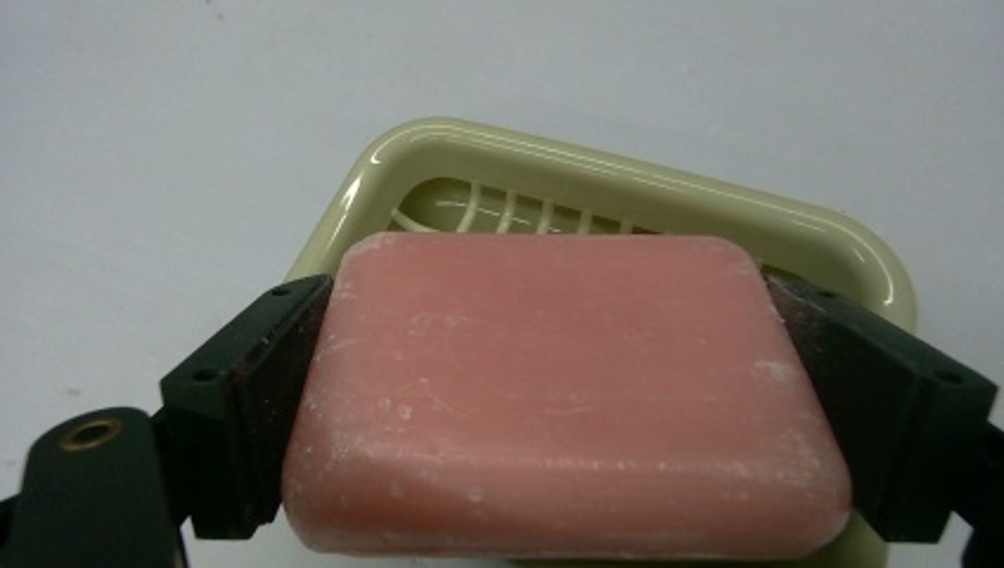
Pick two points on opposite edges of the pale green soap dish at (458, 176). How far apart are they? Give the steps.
Physical size ≈ 11.7 cm
Edge pixels: (334, 195), (879, 240)
Size in the image = √((879 - 334)² + (240 - 195)²) = 547 px
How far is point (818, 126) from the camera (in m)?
0.15
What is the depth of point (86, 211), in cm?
17.6
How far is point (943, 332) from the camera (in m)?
0.12
